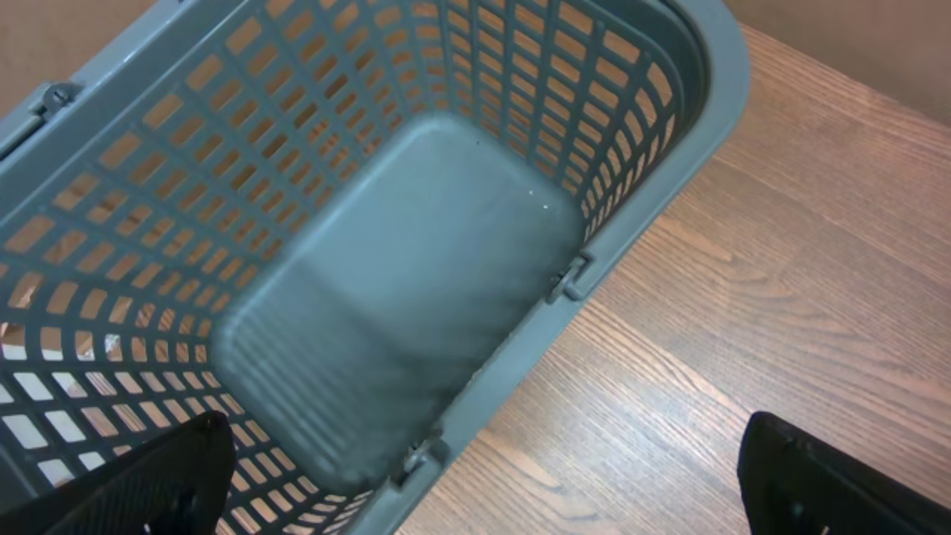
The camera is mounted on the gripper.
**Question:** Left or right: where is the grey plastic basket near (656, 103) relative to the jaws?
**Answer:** Right, that's it.

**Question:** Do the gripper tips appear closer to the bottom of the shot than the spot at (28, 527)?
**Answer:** No.

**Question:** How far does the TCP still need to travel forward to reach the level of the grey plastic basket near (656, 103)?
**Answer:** 22 cm in the pointing direction.

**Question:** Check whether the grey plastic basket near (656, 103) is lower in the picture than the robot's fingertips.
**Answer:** No.

